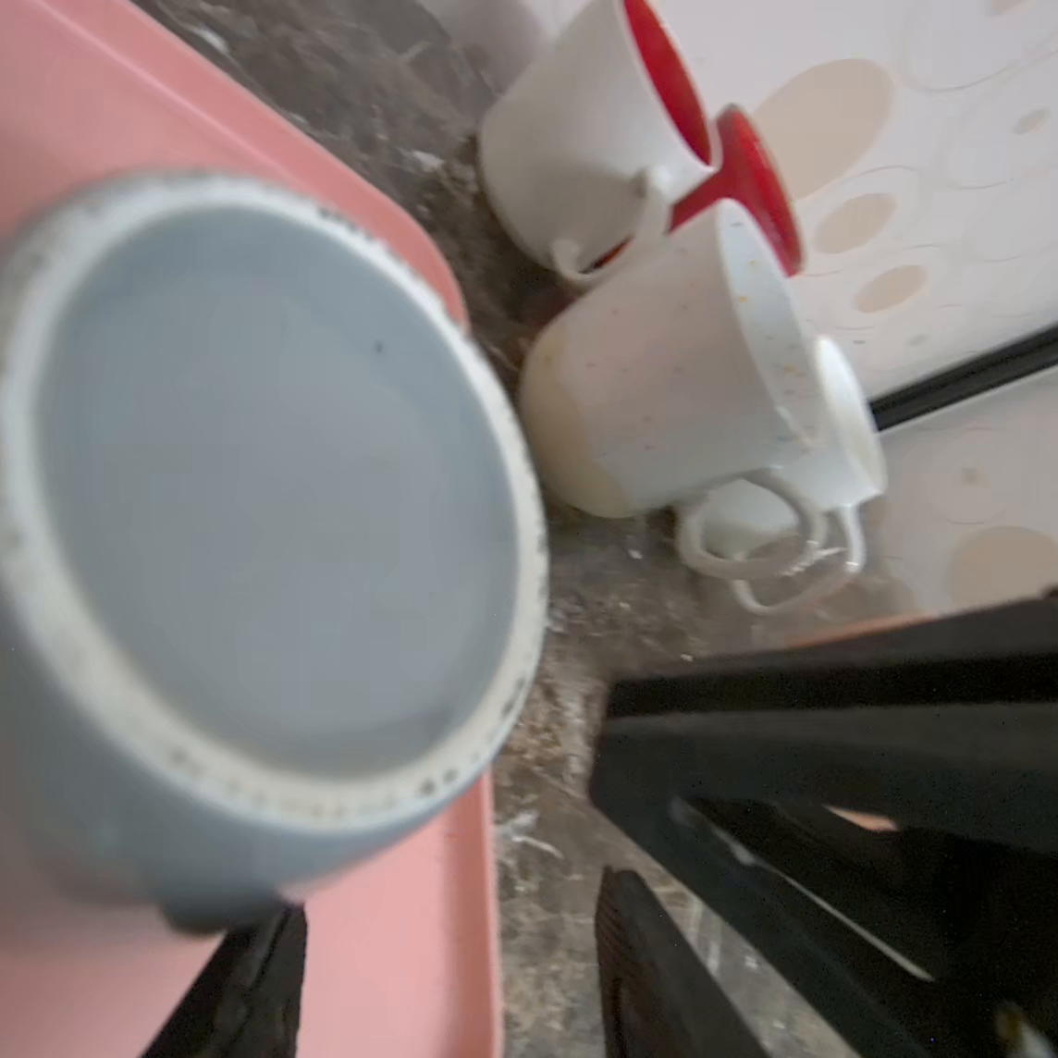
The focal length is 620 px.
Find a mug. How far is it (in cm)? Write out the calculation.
Position in the image: (597, 141)
Endpoints: (513, 240), (681, 60)
Span in pixels = √((681 − 513)² + (240 − 60)²) = 246 px
Real span ≈ 11.0 cm
Depth = focal length × real span ÷ span in pixels = 620 × 11.0 ÷ 246 = 27.7 cm
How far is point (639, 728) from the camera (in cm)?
10.3
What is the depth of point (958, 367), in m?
0.694
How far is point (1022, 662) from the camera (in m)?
0.096
